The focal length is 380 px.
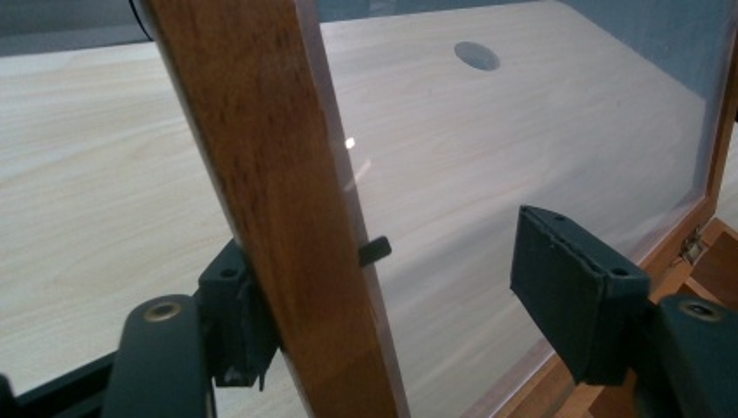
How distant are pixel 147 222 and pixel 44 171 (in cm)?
6.6

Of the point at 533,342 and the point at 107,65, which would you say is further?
the point at 107,65

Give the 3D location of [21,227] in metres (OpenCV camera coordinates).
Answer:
(-0.173, 0.009, 0.186)

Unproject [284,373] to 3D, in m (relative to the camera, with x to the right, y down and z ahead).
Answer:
(-0.039, 0.075, 0.173)

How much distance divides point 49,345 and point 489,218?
0.244 m

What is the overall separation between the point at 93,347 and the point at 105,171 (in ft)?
0.334

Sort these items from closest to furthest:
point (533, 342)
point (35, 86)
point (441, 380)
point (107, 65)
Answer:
1. point (441, 380)
2. point (533, 342)
3. point (35, 86)
4. point (107, 65)

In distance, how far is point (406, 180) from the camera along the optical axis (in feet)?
0.854

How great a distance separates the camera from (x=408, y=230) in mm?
235

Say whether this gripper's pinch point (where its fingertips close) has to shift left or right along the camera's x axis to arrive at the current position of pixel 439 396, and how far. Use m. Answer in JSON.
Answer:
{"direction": "right", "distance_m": 0.024}

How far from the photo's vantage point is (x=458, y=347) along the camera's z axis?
19.8 centimetres

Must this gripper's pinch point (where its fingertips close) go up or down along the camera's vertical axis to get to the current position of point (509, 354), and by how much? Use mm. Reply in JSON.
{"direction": "down", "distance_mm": 70}

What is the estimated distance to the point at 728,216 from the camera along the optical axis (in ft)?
1.045

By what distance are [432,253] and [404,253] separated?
0.059ft

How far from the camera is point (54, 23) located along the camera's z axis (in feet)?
3.851

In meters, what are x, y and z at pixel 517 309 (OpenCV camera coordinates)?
(0.086, 0.058, 0.219)

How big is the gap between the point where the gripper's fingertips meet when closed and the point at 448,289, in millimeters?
116

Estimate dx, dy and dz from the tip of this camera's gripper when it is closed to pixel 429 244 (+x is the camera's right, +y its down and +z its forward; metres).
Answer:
(0.027, 0.014, 0.119)

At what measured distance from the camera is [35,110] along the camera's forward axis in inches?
9.05

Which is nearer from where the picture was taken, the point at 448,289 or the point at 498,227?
the point at 448,289

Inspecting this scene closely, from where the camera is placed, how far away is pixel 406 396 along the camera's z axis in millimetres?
177

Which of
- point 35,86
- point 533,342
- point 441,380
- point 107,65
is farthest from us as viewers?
point 107,65

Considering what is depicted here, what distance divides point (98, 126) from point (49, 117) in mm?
27

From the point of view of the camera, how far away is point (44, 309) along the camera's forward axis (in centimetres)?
16.7

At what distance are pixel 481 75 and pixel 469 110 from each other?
6.3 centimetres

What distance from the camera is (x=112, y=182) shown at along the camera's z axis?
0.694ft
